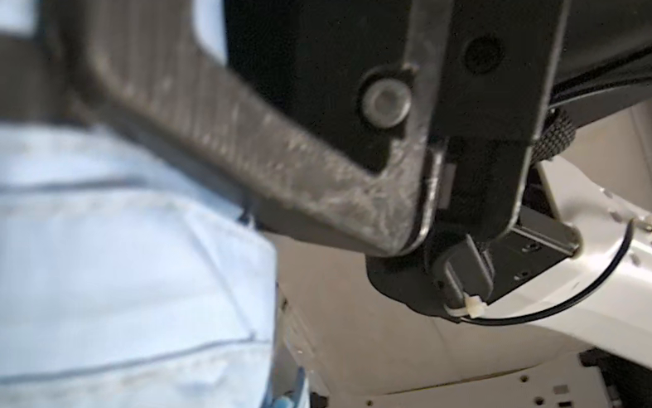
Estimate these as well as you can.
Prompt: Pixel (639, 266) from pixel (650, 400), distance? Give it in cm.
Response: Roughly 14.1 cm

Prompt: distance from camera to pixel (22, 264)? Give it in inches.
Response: Roughly 1.6 in

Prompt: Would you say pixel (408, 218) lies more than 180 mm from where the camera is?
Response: No

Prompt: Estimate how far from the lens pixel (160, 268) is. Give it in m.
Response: Roughly 0.052 m

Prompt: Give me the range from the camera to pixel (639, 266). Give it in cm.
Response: Roughly 29.4 cm

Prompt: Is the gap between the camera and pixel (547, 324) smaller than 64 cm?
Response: Yes

